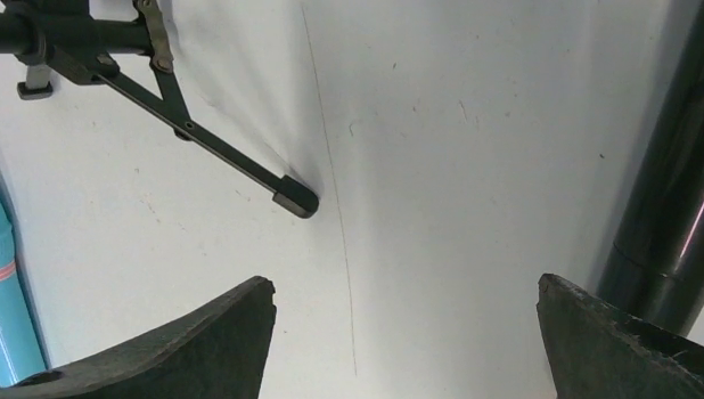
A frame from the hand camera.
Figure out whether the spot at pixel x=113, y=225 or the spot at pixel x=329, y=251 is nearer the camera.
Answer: the spot at pixel x=329, y=251
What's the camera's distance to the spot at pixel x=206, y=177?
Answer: 27.6 centimeters
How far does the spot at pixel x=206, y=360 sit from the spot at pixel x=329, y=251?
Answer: 15.2 centimeters
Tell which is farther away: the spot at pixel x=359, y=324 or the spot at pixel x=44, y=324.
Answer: the spot at pixel x=44, y=324
